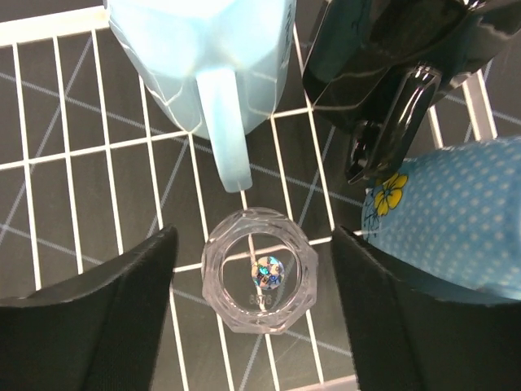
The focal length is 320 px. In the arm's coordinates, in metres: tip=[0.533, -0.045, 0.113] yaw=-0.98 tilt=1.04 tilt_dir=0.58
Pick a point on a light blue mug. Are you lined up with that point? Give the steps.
Light blue mug: at (210, 59)
Spot straight below the gripper: (254, 236)
Offset right in the image ~ -0.017 m
Offset up in the image ~ 0.063 m
Image right, in the arm's axes = (cos(yaw), sin(yaw)) = (cos(-0.98), sin(-0.98)) = (0.557, -0.830)
Image up, in the arm's axes = (-sin(yaw), cos(yaw)) = (0.830, 0.557)
Move = offset right * image right + offset up * image up = -0.017 * (0.557, -0.830) + 0.063 * (0.830, 0.557) = (0.043, 0.049) m
New position = tip + move = (0.533, -0.045) + (0.043, 0.049) = (0.576, 0.004) m
Distance to move = sqrt(0.043**2 + 0.049**2) = 0.065 m
Lined up (within 0.02 m)? 0.065 >= 0.02, so no
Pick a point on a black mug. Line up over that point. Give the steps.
Black mug: at (386, 59)
Spot straight below the gripper: (254, 236)
Offset right in the image ~ 0.054 m
Offset up in the image ~ 0.071 m
Image right, in the arm's axes = (cos(yaw), sin(yaw)) = (cos(-0.98), sin(-0.98)) = (0.557, -0.830)
Image up, in the arm's axes = (-sin(yaw), cos(yaw)) = (0.830, 0.557)
Move = offset right * image right + offset up * image up = 0.054 * (0.557, -0.830) + 0.071 * (0.830, 0.557) = (0.089, -0.005) m
New position = tip + move = (0.533, -0.045) + (0.089, -0.005) = (0.622, -0.050) m
Distance to move = sqrt(0.089**2 + (-0.005)**2) = 0.089 m
Already lined up (within 0.02 m)? 0.089 >= 0.02, so no
